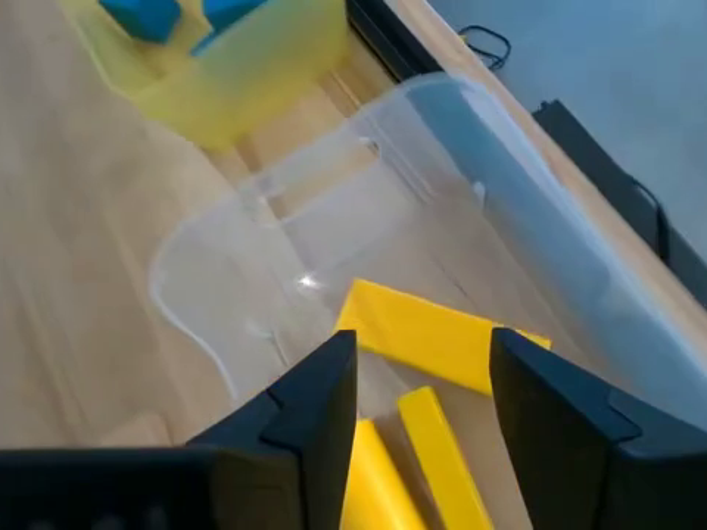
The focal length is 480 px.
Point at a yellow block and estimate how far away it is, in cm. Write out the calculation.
Position in the image: (435, 337)
Edge pixels: (411, 363), (433, 304)
Apparent span = sqrt((433 - 411)**2 + (363 - 304)**2) = 63 px
Actual span ~ 2.7 cm
Depth = focal length * actual span / apparent span = 480 * 2.7 / 63 = 20.6 cm
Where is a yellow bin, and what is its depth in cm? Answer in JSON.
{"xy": [212, 93], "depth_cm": 24.1}
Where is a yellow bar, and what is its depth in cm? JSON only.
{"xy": [379, 505], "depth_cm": 18.1}
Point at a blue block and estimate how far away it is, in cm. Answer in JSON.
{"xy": [153, 27], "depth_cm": 29.9}
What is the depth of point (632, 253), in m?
0.22
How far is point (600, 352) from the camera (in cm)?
21.2
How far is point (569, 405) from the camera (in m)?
0.07
